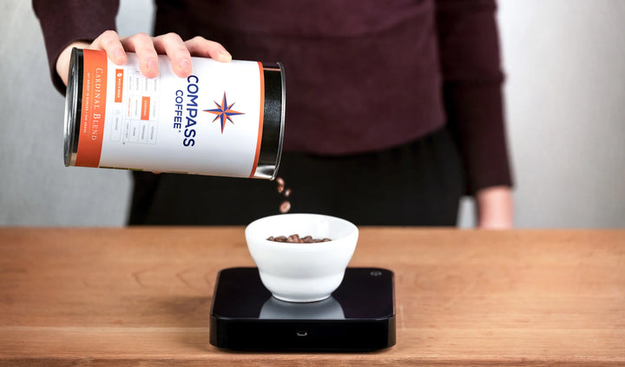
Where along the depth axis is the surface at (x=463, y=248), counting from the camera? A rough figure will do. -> 125 centimeters.
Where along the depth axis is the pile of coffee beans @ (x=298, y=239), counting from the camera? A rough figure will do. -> 101 centimeters.
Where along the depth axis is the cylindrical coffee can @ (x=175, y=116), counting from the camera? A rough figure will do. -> 91 centimeters.
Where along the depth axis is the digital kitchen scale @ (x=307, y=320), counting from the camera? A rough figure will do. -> 95 centimeters.
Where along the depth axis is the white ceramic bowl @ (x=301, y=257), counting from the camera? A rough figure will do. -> 95 centimeters.
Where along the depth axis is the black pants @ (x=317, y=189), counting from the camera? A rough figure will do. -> 143 centimeters.
